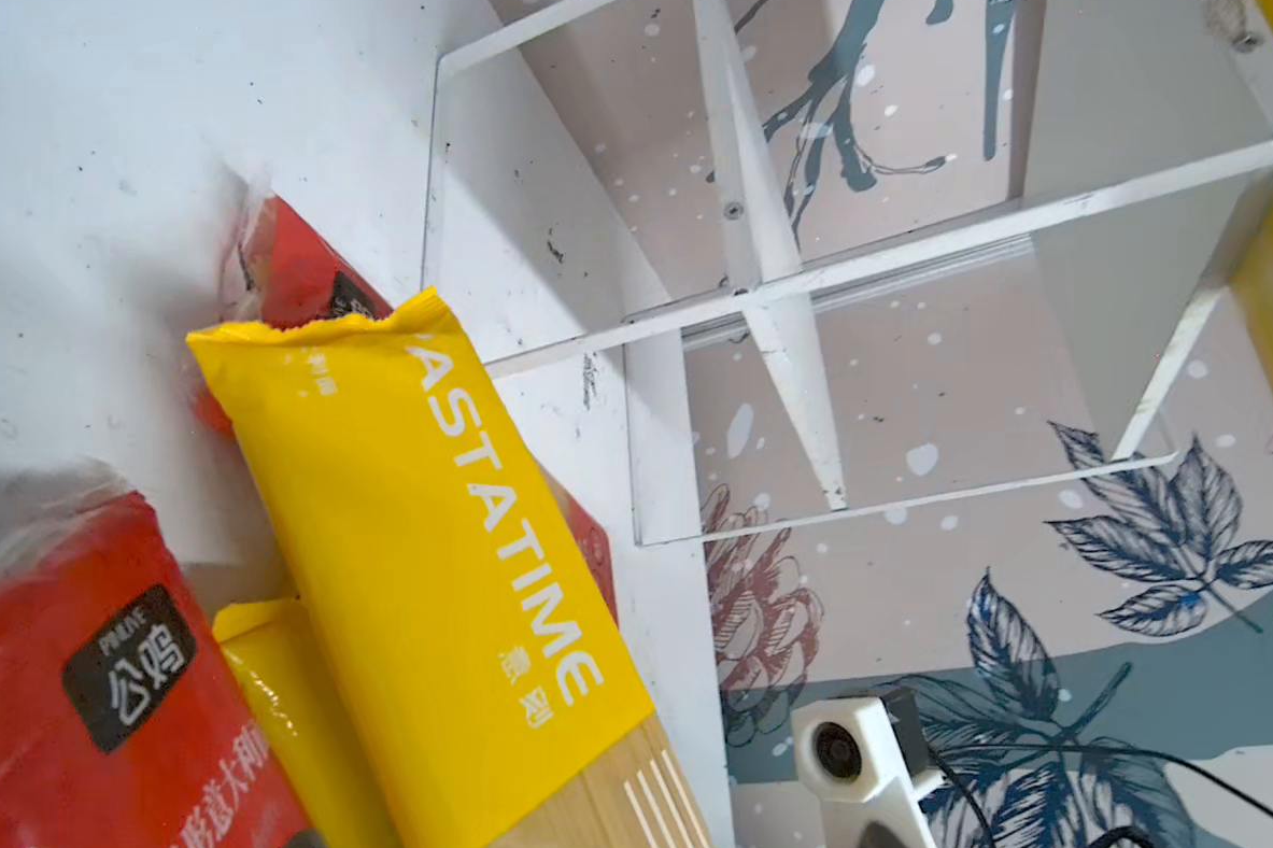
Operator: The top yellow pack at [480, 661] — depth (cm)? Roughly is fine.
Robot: Around 20 centimeters
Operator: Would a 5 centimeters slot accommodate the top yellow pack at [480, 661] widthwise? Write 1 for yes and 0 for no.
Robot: 0
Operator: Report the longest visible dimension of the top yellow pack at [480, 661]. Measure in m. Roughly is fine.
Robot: Around 0.14 meters
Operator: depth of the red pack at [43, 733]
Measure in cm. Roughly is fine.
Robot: Around 13 centimeters
